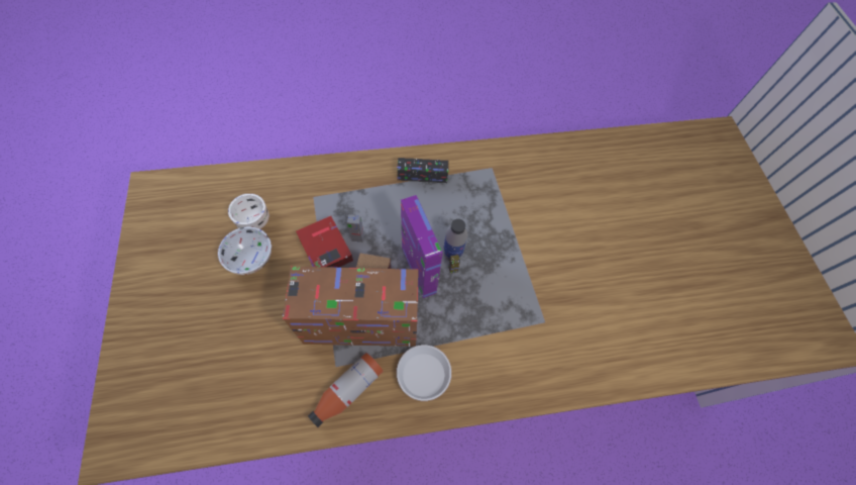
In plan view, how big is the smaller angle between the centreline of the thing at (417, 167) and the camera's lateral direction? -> About 2°
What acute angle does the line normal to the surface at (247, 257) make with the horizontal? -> About 90°
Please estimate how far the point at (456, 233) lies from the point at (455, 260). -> About 68 mm
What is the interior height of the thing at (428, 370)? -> About 28 mm
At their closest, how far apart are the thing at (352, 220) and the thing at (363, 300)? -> About 142 mm
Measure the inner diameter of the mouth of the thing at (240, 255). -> About 106 mm
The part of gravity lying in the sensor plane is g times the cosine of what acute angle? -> About 63°
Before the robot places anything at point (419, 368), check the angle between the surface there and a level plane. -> About 0°
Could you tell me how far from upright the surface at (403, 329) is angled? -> About 0°
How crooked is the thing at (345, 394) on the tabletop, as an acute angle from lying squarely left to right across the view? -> About 46°
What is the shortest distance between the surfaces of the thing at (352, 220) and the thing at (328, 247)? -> About 17 mm
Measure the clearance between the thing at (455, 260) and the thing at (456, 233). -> About 10 mm
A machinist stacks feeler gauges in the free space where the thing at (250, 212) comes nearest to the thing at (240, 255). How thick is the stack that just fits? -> About 9 mm
